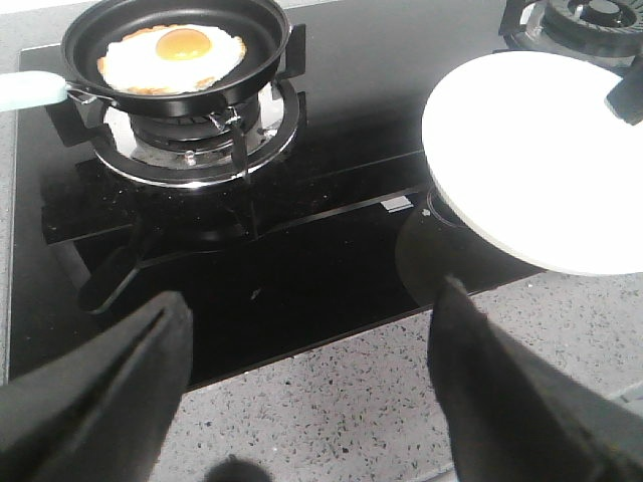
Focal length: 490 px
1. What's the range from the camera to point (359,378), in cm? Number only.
28.5
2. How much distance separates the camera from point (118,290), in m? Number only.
0.319
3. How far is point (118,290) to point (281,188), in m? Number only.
0.137
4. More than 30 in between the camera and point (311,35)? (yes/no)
No.
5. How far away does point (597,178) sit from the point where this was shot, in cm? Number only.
30.3
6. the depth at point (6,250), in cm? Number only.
34.4
